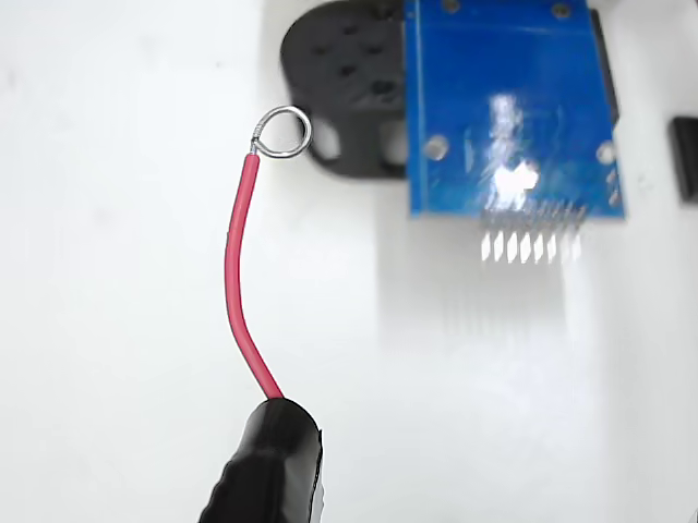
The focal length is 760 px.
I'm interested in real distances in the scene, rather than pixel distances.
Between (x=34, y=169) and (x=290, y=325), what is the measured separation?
180 millimetres

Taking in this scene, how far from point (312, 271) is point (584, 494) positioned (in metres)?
0.166

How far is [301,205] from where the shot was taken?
370mm

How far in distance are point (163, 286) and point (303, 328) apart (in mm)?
74

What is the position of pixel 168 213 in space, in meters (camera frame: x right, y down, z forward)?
(-0.102, -0.026, 0.373)

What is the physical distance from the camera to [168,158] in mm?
384

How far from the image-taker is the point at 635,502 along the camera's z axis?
1.014 feet

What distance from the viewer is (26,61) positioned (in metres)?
0.416

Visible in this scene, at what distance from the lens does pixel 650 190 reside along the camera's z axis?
1.201 ft

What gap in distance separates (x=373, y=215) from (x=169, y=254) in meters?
0.103

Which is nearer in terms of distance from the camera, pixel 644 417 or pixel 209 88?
pixel 644 417

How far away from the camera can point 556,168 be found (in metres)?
0.285

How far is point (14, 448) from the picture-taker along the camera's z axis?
33.0 cm

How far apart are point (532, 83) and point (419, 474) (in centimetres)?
17.6

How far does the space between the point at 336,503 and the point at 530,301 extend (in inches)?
5.11

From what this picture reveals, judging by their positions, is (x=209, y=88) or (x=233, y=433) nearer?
(x=233, y=433)

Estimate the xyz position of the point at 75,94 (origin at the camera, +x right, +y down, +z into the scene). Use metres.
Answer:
(-0.174, -0.101, 0.404)

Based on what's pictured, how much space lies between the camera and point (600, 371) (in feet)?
1.093

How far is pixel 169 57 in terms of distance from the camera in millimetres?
409

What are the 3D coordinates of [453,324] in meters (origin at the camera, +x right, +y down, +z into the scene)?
(0.039, 0.028, 0.345)
